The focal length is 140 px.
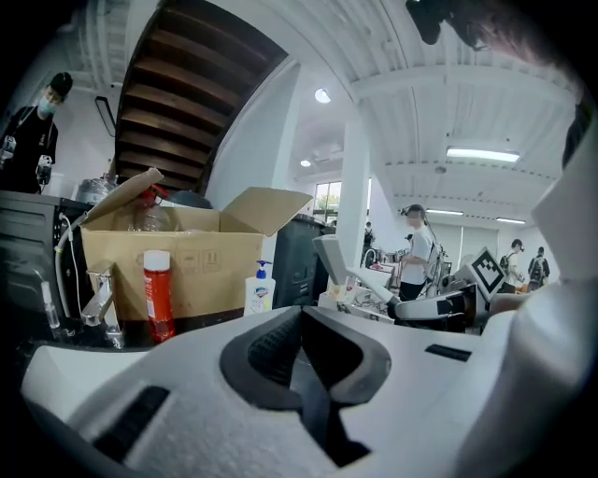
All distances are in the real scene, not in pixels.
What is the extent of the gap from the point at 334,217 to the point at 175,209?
402.2cm

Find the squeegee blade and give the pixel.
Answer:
[329,258]

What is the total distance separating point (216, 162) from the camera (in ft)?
6.101

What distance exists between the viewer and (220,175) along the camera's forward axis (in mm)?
1530

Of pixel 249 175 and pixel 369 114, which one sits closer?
pixel 249 175

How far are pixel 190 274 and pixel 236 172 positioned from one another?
3.725ft

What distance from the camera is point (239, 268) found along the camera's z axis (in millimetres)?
420

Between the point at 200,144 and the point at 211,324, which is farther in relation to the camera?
the point at 200,144

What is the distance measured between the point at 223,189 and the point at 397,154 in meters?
2.916

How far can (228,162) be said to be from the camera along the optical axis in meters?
1.405

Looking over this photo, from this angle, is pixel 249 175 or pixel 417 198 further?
pixel 417 198

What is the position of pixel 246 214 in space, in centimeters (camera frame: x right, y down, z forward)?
(-25.5, -11.3, 64.9)

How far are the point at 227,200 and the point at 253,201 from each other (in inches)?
26.67

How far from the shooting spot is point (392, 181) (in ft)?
9.932

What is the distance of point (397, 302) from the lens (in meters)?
0.178

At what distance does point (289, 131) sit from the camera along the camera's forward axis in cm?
79.9

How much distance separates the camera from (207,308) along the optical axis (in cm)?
37.3

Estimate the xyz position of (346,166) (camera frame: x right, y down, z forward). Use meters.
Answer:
(0.514, -0.778, 1.403)
